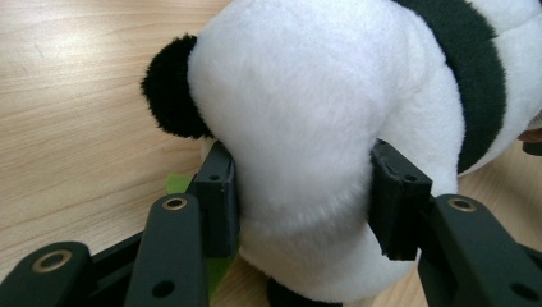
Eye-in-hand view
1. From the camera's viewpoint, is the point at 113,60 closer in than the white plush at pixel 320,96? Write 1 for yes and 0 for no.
0
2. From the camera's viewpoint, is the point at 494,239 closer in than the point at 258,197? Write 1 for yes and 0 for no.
1
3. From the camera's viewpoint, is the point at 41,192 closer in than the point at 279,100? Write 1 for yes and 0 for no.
0
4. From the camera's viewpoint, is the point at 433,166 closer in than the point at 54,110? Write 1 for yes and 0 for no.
1
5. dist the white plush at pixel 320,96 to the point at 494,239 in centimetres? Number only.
5.5
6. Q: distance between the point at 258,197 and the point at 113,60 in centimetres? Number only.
15.4
